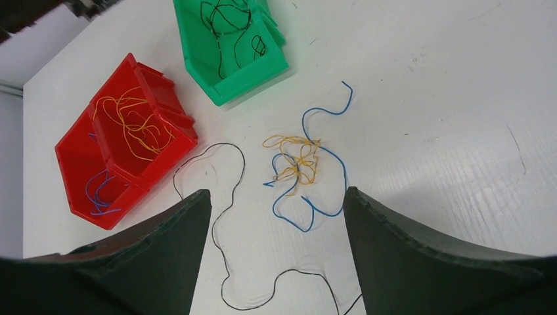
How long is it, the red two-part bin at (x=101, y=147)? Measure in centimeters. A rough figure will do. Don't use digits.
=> Twenty-seven centimetres
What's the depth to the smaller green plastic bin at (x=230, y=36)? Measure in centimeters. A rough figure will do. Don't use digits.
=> Forty-five centimetres
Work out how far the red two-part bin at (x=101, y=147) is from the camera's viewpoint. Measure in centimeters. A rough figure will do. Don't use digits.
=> Forty-four centimetres
